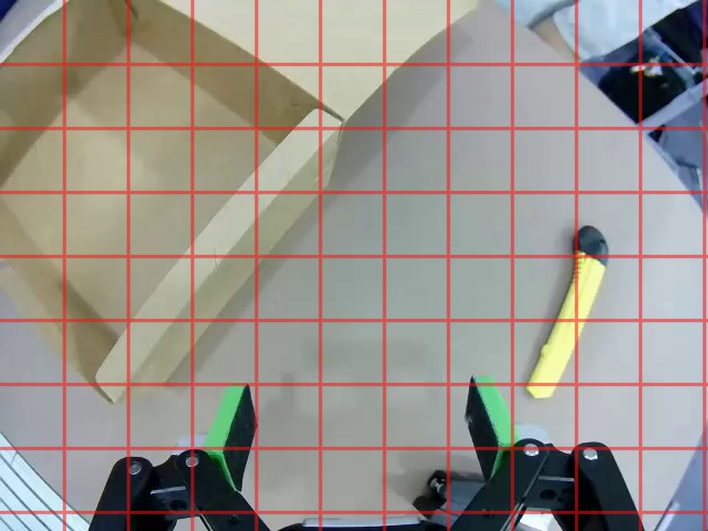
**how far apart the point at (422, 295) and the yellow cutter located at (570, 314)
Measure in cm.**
Somewhere around 12.2 centimeters.

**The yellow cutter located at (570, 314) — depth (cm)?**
I'd estimate 28.0 centimeters.

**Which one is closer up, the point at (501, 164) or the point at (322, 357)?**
The point at (322, 357) is closer.

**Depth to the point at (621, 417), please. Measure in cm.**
Around 28.6 centimeters.

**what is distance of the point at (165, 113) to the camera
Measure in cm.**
It's 26.6 centimeters away.

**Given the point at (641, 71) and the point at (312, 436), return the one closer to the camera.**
The point at (312, 436) is closest.

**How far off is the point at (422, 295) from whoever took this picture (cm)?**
27.4 centimeters from the camera.

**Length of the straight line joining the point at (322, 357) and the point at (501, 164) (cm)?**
Just about 20.4 centimeters.

